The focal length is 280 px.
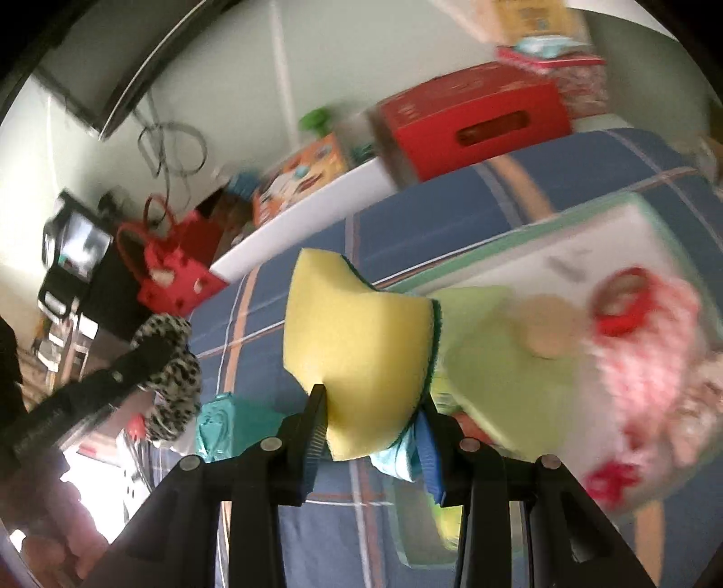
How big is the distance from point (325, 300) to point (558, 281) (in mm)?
195

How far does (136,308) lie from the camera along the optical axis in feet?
1.95

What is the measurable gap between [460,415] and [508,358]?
0.05 metres

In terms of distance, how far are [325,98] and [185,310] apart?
0.64 m

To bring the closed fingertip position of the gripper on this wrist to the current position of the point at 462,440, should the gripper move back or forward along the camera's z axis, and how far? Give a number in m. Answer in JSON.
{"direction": "back", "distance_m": 0.048}

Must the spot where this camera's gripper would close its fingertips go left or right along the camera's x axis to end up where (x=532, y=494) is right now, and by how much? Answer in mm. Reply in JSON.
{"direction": "right", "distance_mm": 48}

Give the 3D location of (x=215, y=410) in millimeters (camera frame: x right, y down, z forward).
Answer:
(-138, 84, 220)

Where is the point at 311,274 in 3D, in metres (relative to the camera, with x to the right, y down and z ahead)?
(-0.027, -0.022, 0.137)

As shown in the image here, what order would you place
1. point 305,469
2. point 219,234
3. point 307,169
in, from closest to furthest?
point 305,469
point 307,169
point 219,234

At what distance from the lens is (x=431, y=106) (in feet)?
1.20

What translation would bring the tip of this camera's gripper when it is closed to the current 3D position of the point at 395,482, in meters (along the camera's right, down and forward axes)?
(0.023, 0.094, 0.067)

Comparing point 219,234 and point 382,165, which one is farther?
point 219,234

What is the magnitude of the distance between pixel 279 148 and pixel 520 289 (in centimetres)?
67.2

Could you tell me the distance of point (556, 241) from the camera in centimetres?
20.2

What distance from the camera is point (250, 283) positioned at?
1.490ft

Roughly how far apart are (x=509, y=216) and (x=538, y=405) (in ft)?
0.63

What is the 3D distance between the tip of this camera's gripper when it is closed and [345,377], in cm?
3.2

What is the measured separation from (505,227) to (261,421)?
0.991ft

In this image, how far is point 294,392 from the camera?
0.29 metres

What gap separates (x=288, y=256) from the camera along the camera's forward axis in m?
0.43

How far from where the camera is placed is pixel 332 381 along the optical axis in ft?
0.36

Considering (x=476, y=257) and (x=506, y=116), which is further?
(x=506, y=116)

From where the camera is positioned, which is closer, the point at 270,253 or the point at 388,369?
the point at 388,369

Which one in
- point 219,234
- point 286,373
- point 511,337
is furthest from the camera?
point 219,234

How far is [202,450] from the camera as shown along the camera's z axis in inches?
8.15

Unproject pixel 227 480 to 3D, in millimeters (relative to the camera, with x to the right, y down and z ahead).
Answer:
(-40, 46, 63)

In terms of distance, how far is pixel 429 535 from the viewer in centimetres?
15.9
